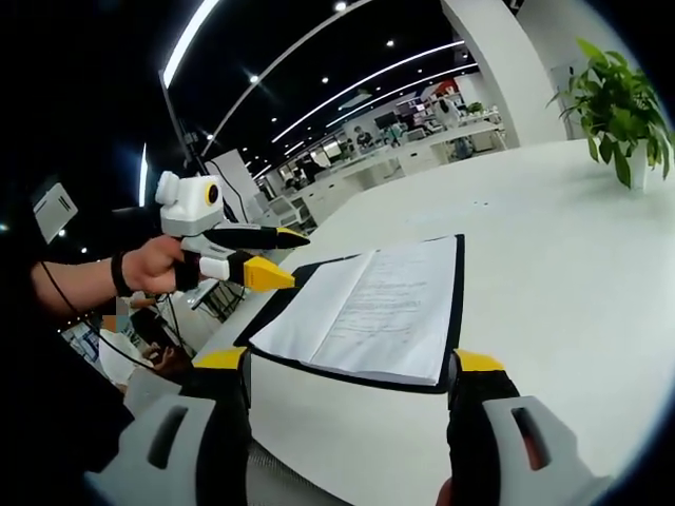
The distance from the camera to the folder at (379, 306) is 34 cm.
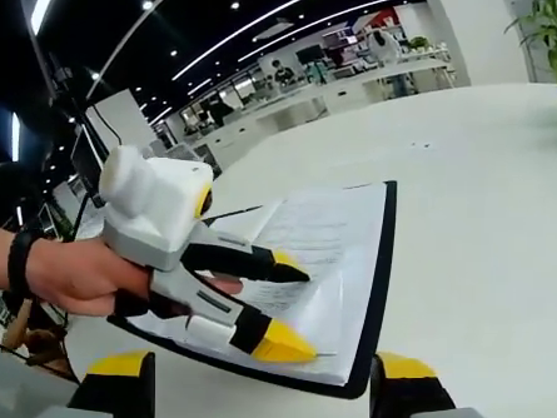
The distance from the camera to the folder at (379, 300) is 21 cm.
